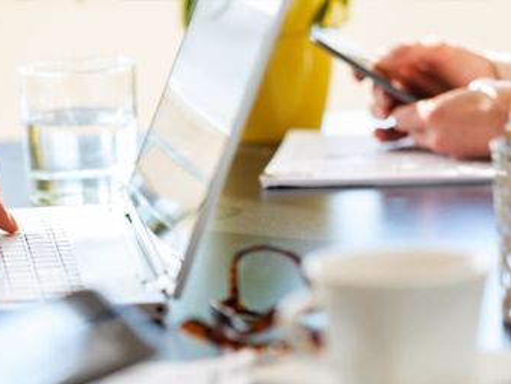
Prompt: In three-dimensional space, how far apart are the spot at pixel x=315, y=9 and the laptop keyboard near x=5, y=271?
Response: about 66 centimeters

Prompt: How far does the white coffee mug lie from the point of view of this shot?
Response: about 99 centimeters

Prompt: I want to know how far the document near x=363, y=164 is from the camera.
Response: about 172 centimeters

